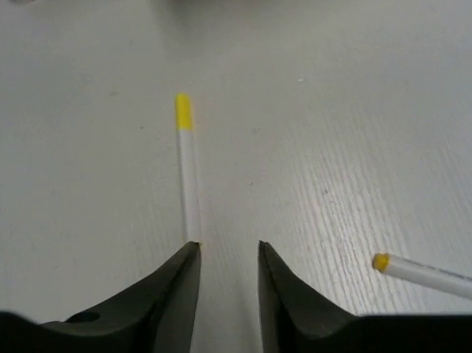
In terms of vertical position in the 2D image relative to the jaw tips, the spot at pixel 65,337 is further down.
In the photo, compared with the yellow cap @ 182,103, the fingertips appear lower.
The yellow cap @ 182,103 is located 17.7 centimetres from the end effector's fingertips.
